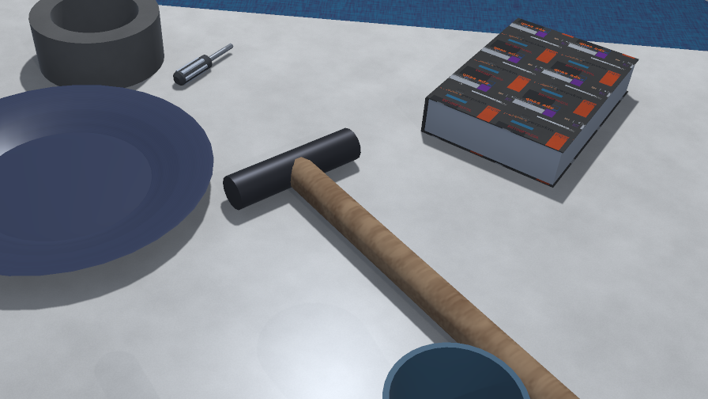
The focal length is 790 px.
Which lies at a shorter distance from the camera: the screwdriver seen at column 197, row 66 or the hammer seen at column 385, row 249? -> the hammer
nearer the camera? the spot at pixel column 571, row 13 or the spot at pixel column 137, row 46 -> the spot at pixel column 137, row 46
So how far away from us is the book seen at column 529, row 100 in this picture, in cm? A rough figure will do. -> 66 cm
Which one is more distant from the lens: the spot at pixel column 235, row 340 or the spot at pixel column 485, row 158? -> the spot at pixel column 485, row 158
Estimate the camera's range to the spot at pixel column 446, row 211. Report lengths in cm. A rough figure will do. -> 60 cm
